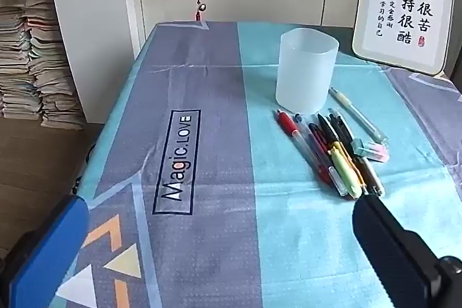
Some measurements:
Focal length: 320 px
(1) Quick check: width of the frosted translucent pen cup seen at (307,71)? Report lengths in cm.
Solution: 7.4
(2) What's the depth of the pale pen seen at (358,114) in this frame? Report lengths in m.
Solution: 0.412
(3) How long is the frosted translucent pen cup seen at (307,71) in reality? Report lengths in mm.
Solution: 121
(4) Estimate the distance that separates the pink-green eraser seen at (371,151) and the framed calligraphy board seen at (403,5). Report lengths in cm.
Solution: 32.9
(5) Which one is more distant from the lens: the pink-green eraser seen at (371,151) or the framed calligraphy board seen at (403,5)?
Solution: framed calligraphy board
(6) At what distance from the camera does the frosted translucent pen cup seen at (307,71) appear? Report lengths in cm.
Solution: 37.9
